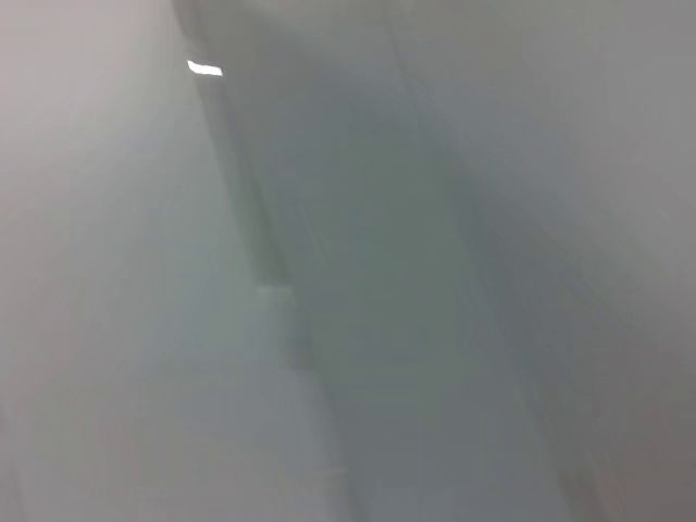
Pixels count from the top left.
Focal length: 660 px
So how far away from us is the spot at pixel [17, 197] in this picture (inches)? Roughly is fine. Around 32 inches.
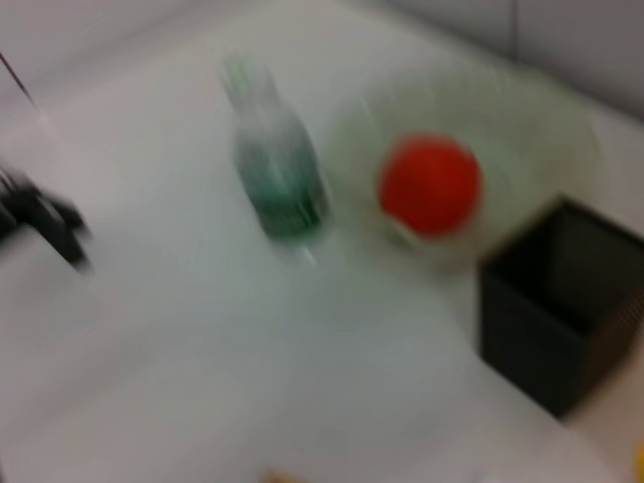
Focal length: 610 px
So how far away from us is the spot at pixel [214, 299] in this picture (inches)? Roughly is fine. Around 20 inches.
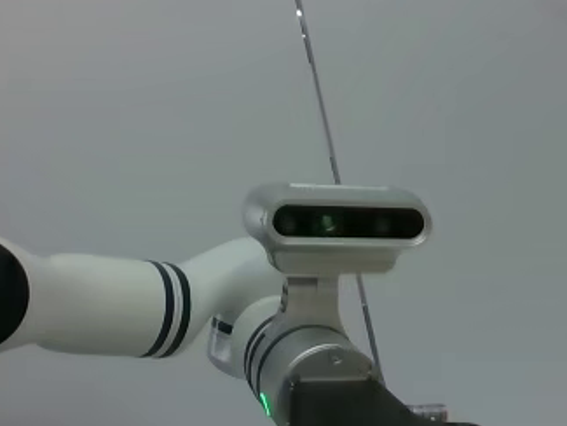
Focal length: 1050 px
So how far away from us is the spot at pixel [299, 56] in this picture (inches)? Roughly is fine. Around 36 inches.
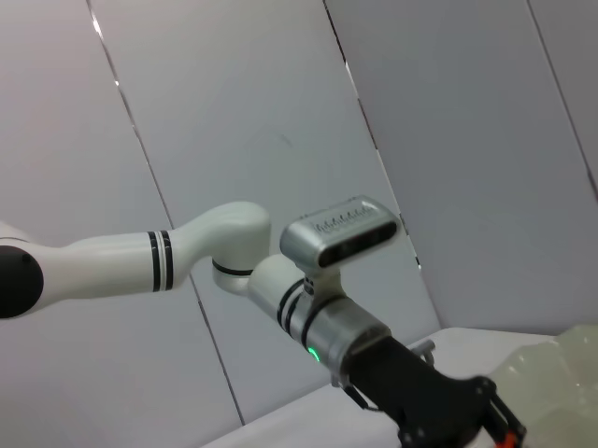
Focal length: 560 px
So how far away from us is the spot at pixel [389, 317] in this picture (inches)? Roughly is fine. Around 41 inches.
